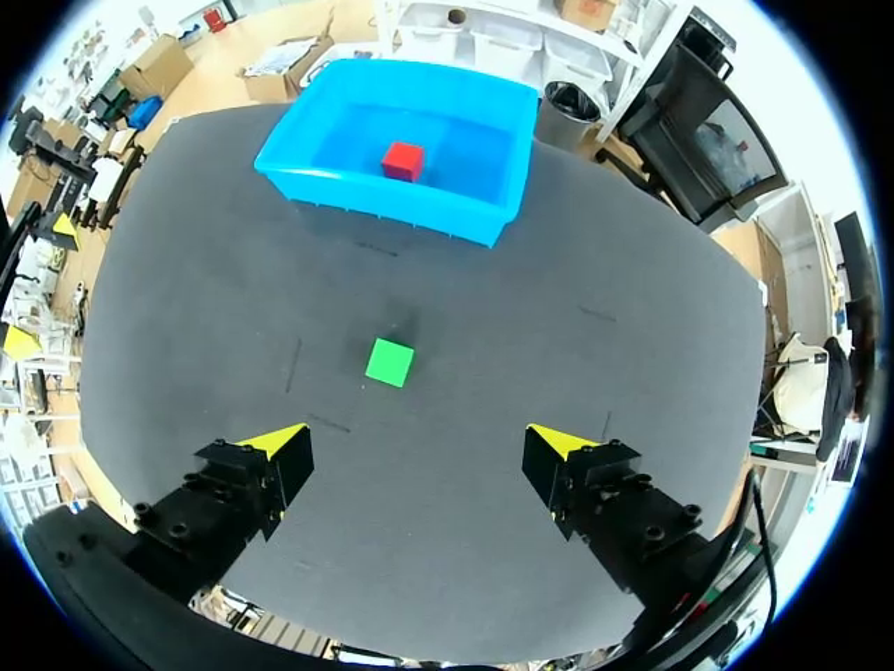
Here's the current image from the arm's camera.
**the green cube at 390,362, width**
3.0 cm or so.

**Please estimate how far the green cube at 390,362 lies from the red cube at 404,160.**
Best guess: 17.6 cm.

